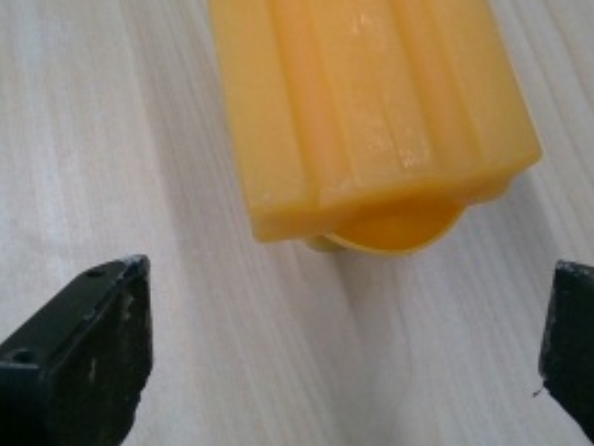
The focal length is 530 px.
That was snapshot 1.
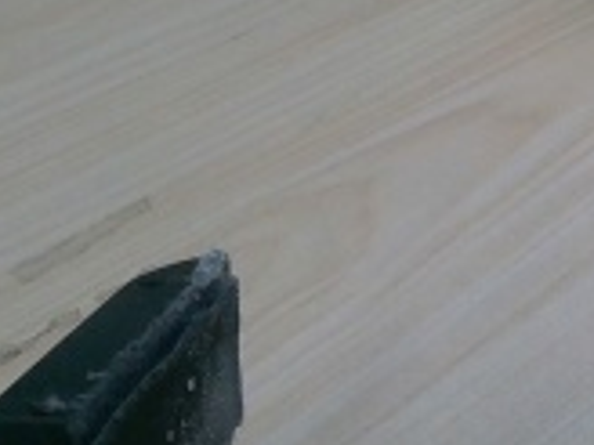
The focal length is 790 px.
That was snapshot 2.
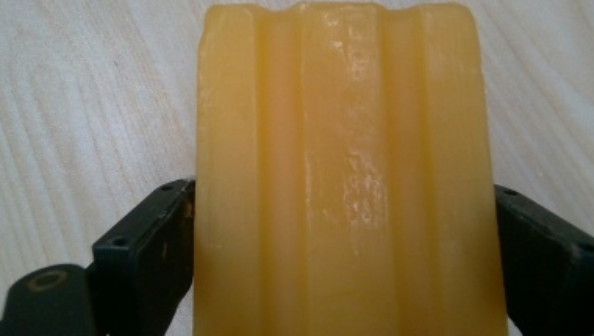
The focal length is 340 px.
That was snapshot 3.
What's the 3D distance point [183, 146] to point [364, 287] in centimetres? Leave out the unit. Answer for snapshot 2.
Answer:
8.4
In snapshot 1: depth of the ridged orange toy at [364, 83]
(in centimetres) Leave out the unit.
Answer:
12.9
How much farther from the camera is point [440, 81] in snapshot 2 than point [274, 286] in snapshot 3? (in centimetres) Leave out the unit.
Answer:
17.5
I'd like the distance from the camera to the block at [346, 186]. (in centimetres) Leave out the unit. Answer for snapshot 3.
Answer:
7.6
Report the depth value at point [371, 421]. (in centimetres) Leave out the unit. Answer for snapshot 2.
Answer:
17.6
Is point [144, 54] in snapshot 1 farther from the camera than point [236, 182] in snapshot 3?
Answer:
yes
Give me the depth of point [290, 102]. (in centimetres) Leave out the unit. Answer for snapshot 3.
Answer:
7.9
